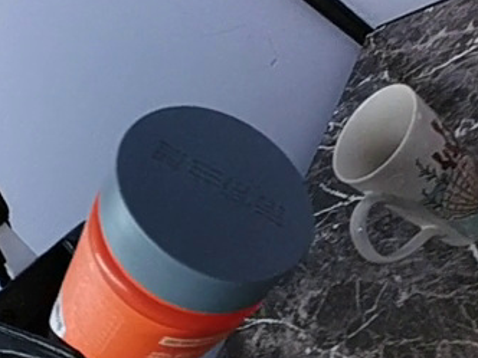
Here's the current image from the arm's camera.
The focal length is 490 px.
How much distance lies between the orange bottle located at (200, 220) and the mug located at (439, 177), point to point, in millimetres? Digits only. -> 302
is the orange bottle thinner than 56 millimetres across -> Yes
